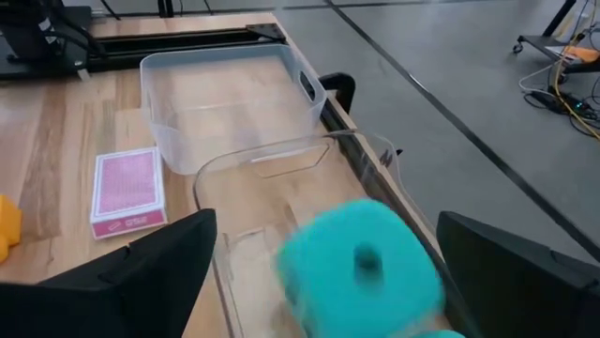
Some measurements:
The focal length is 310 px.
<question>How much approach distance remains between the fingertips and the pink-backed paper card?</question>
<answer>7 inches</answer>
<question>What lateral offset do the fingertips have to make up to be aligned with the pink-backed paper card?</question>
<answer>left: 7 inches</answer>
